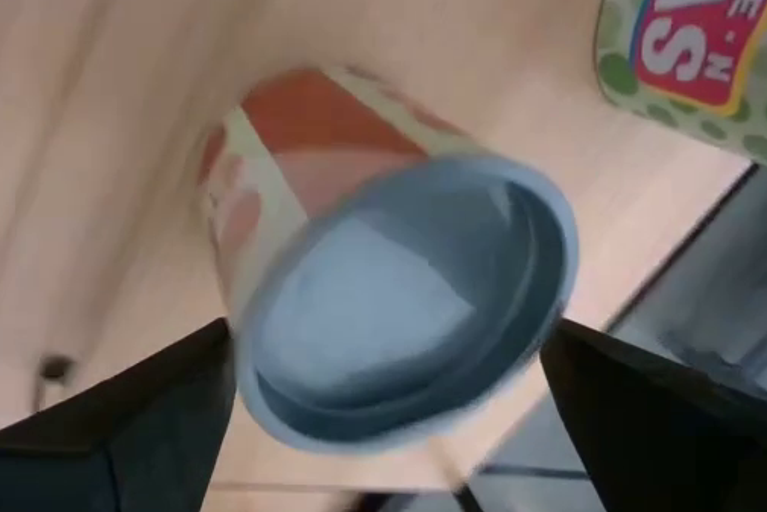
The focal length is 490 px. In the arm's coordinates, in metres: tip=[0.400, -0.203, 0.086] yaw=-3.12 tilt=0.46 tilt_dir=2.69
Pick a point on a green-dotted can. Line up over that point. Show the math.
Green-dotted can: pixel (717, 43)
Where the gripper would land: (398, 335)
Offset right in the image ≈ 0.082 m
Offset up in the image ≈ 0.054 m
Image right, in the arm's axes = (cos(yaw), sin(yaw)) = (cos(-3.12), sin(-3.12)) = (-1.000, -0.022)
Image up, in the arm's axes = (-sin(yaw), cos(yaw)) = (0.022, -1.000)
Move = offset right × image right + offset up × image up = 0.082 × (-1.000, -0.022) + 0.054 × (0.022, -1.000) = (-0.081, -0.056) m
Target = tip + move = (0.400, -0.203) + (-0.081, -0.056) = (0.319, -0.259) m
Length of the move = √((-0.081)² + (-0.056)²) = 0.098 m
Already lined up (within 0.02 m)? 0.098 ≥ 0.02, so no
